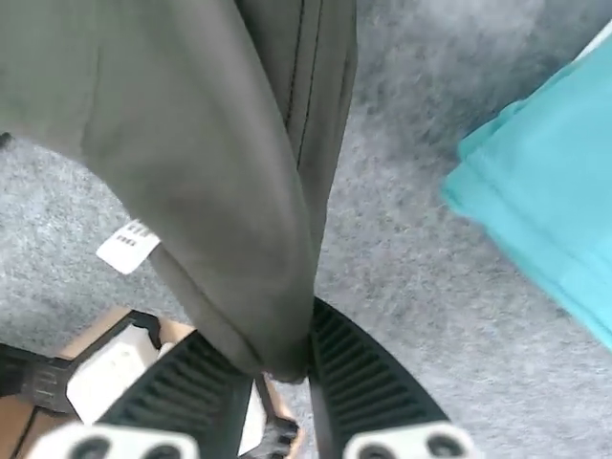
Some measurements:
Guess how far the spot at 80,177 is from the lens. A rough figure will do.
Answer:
197 mm.
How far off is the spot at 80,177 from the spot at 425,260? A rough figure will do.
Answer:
166 mm.
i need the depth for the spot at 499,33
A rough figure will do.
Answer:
166 mm.
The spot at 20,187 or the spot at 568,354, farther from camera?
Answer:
The spot at 568,354.
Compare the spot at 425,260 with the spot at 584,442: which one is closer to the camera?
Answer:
The spot at 425,260.
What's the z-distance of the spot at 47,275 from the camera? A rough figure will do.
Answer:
222 mm.
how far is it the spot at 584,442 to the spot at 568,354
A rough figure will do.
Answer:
77 mm.
